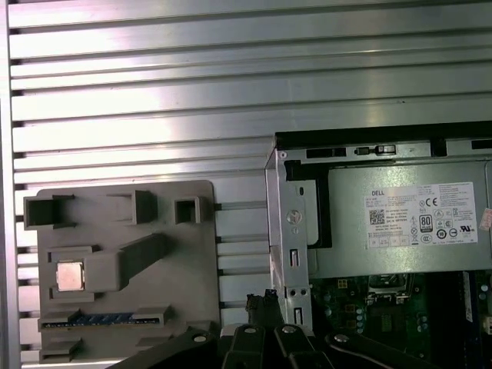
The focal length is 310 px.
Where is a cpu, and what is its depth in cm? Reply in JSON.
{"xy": [71, 275], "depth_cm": 35.4}
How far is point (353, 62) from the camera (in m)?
0.377
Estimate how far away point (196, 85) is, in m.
0.380
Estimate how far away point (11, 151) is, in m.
0.381
